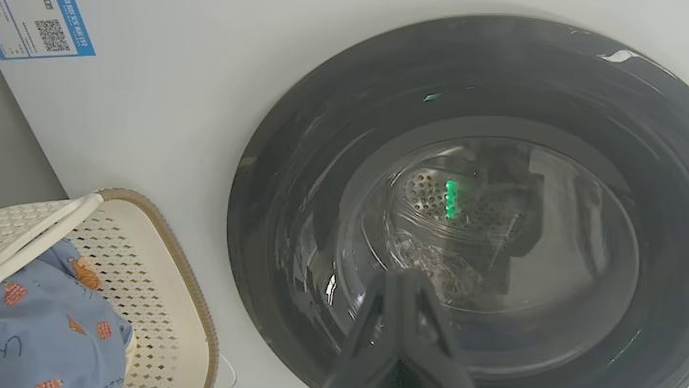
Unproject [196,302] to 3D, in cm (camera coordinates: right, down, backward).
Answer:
(-16.3, 12.2, -55.5)

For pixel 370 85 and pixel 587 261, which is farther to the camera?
pixel 587 261

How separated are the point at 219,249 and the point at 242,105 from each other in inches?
6.77

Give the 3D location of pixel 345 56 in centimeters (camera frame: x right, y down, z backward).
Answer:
(0.1, -9.5, -33.5)

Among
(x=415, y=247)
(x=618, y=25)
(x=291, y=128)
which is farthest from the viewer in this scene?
(x=415, y=247)

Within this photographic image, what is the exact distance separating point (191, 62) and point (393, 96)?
16.7 centimetres

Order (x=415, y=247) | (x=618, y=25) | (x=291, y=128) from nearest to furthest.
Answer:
(x=618, y=25) < (x=291, y=128) < (x=415, y=247)

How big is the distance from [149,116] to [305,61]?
157mm

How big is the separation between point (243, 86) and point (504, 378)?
1.283ft

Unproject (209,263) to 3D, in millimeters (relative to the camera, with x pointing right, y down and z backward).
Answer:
(-141, 74, -526)

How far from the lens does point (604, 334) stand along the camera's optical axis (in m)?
0.44

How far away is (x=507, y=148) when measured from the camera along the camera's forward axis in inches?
15.91

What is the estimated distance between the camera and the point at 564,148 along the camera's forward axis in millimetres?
362

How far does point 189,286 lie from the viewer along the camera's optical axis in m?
0.54

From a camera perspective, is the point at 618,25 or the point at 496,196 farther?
the point at 496,196

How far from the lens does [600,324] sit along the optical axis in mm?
440

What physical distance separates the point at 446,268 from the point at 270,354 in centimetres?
24.1

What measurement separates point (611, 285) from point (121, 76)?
0.48m

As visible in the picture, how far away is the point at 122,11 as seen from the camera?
38.9 cm

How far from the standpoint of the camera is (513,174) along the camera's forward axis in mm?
422

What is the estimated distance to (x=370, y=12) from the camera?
1.116 ft

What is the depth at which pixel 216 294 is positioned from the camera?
21.69 inches

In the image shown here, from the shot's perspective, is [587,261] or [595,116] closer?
[595,116]
